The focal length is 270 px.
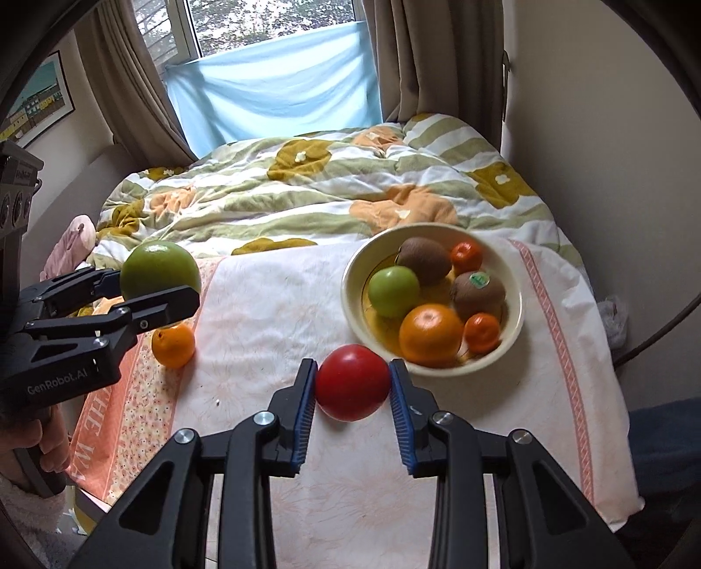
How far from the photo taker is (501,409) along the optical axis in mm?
214

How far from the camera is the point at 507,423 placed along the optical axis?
205 millimetres

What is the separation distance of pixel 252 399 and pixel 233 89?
60.68 inches

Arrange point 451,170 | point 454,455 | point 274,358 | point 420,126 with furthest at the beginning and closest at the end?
1. point 420,126
2. point 451,170
3. point 274,358
4. point 454,455

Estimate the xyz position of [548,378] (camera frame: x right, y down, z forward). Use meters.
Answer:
(0.209, 0.084, 0.220)

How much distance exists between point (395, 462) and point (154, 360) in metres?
0.33

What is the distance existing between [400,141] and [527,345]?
39.31 inches

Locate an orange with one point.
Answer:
(173, 345)

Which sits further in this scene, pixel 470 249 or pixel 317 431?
pixel 470 249

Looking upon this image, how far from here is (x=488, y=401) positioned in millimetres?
222

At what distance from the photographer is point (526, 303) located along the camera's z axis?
0.28 meters

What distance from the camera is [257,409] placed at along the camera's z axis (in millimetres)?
247

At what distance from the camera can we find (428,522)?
0.16 m

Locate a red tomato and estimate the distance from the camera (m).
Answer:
[353,388], 0.100 m

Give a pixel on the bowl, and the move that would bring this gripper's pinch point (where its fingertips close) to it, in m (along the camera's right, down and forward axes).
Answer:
[513, 333], offset (0.155, -0.004, 0.095)

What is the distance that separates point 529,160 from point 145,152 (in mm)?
1987

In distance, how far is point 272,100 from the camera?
3.593 feet

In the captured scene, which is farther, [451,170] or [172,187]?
[172,187]

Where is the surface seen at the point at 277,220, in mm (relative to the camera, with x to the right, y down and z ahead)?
(-207, -223, 714)

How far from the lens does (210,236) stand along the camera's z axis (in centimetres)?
75.4
